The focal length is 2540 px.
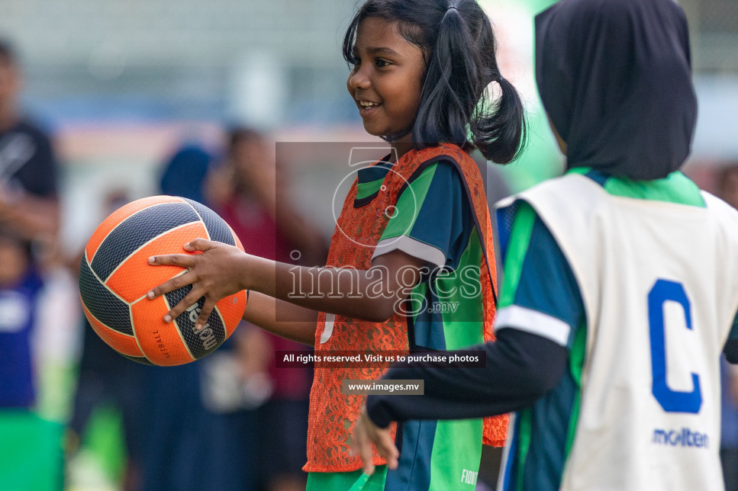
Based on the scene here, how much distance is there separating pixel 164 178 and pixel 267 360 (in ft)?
4.29

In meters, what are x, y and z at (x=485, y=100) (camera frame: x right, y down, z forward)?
(0.26, -0.32, 5.60)

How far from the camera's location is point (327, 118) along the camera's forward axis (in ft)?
82.1

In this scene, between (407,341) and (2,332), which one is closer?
(407,341)

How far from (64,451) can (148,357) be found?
6.57 metres

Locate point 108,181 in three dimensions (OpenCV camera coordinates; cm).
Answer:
(-272, -67, 2657)

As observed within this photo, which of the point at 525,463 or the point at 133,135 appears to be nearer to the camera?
the point at 525,463

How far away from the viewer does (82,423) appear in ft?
59.7

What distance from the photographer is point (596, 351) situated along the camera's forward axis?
488 cm

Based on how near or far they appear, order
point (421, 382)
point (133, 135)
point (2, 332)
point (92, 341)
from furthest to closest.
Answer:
point (133, 135), point (92, 341), point (2, 332), point (421, 382)

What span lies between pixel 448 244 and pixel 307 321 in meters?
0.95

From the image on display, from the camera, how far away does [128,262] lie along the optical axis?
5440 mm

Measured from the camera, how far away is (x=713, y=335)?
512 cm

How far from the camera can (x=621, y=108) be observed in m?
5.00

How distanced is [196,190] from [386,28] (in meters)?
8.11

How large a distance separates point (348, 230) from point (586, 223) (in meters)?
0.84

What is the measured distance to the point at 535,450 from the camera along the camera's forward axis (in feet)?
16.2

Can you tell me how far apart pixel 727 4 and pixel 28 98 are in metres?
8.83

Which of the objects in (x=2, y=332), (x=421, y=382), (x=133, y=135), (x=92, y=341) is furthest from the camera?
(x=133, y=135)

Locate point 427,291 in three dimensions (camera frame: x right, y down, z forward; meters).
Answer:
(0.12, 0.10, 5.25)

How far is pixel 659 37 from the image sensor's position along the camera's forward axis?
4982 mm

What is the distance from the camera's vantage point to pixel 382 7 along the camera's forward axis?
17.7 feet

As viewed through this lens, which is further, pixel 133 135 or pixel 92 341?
pixel 133 135
